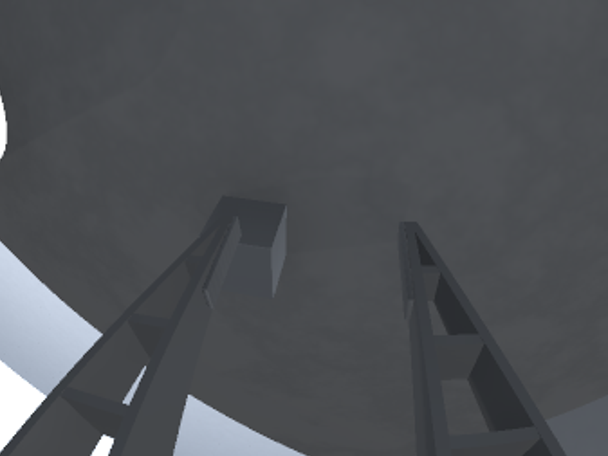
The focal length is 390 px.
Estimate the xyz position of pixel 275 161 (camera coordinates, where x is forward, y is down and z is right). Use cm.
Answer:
(16.2, -2.8, -1.2)

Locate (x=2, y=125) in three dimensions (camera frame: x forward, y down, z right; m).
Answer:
(0.173, -0.054, -0.178)

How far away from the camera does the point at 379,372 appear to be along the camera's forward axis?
0.253 metres

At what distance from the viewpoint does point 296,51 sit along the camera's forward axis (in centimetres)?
13.1

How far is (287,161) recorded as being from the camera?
16.1 centimetres

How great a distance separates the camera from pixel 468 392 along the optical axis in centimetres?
26.0

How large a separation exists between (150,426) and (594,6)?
176 mm

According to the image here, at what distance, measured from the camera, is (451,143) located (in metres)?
0.142

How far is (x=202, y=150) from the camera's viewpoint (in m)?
0.164

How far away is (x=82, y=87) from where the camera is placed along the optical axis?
6.06 inches

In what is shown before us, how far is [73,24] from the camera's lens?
13.5 cm

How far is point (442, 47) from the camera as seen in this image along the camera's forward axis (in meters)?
0.120

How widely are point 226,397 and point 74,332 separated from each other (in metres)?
2.240

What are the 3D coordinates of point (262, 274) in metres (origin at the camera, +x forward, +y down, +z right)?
(0.161, 0.020, -0.018)
